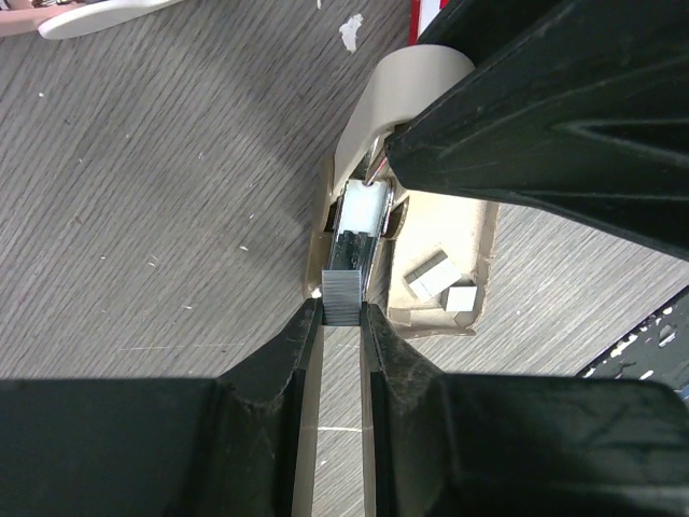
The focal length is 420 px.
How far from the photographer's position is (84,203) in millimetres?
144

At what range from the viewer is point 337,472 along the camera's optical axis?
0.23 metres

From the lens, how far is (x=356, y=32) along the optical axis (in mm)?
132

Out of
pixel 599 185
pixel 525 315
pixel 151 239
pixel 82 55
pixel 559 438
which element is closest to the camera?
pixel 559 438

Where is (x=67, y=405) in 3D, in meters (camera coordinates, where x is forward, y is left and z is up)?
(0.034, 0.022, -0.012)

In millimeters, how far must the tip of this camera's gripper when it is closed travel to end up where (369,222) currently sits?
33

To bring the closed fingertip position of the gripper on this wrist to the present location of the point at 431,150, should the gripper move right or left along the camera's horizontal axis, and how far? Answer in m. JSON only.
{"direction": "right", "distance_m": 0.017}

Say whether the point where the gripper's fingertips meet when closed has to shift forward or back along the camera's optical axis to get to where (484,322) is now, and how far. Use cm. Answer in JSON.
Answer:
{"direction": "forward", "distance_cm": 4.3}

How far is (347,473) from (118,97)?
204 mm

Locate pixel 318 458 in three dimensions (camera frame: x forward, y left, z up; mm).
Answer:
(218, 14, -102)

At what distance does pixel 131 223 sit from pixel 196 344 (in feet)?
0.19

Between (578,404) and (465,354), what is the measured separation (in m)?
0.17

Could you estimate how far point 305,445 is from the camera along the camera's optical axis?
0.294ft

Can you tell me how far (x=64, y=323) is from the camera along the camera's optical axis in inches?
6.45

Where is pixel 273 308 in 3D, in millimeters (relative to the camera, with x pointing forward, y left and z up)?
(174, 29, -20)

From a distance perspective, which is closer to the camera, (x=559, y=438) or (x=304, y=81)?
(x=559, y=438)

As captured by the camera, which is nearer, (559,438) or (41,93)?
(559,438)

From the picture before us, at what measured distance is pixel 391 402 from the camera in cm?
6.1

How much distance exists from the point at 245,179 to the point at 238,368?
81 millimetres

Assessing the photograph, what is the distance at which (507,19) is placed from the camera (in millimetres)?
76

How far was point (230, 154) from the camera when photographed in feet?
0.47

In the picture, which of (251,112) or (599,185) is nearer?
(599,185)

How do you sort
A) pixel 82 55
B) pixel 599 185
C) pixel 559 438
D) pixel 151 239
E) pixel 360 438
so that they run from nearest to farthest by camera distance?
pixel 559 438 → pixel 599 185 → pixel 82 55 → pixel 151 239 → pixel 360 438

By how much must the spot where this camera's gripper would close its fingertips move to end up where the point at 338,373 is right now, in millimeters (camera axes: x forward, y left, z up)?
(44, 1, -35)

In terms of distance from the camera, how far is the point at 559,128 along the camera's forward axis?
2.28 inches

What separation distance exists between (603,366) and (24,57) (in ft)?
0.89

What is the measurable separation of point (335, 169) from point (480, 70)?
68 millimetres
